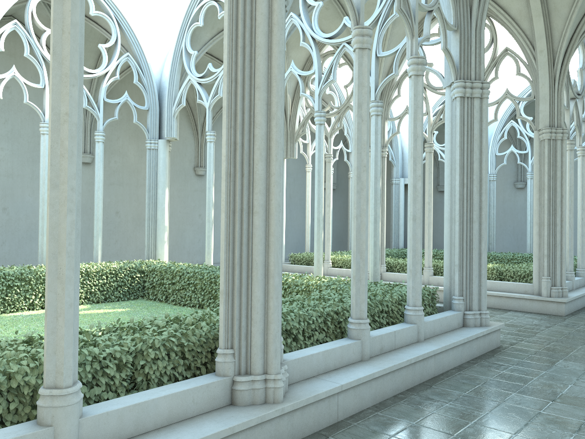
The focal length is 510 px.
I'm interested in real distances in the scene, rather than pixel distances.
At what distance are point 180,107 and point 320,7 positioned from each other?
4675 mm

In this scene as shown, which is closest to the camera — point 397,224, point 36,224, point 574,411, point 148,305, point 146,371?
point 146,371

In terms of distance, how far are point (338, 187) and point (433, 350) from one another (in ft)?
67.9

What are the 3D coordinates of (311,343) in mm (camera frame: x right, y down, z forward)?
(203, 1352, 5537)

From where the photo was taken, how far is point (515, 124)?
65.7ft

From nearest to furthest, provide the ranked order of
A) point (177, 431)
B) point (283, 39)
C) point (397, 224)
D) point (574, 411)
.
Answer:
point (177, 431) < point (283, 39) < point (574, 411) < point (397, 224)

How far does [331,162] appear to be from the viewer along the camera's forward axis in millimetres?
15475

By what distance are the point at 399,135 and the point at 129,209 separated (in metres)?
12.9

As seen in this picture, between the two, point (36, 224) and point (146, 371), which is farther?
point (36, 224)

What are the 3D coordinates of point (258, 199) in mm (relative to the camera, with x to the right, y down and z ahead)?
(-283, -164, 4221)

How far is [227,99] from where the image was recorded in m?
4.21

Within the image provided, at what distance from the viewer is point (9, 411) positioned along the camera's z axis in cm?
343

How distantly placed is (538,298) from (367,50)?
7944mm

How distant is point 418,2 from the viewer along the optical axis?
22.1ft

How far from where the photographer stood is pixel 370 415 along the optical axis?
4.90 meters

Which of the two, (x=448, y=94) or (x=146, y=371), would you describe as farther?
(x=448, y=94)

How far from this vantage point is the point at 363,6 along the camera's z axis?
576 cm

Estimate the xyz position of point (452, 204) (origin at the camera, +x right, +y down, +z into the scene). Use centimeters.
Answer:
(249, -23, 789)

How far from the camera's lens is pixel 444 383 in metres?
5.97

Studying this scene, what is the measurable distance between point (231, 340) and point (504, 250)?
22758 millimetres

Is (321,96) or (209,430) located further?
(321,96)

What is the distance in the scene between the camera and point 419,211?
6.59 metres

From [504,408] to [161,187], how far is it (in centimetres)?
1025
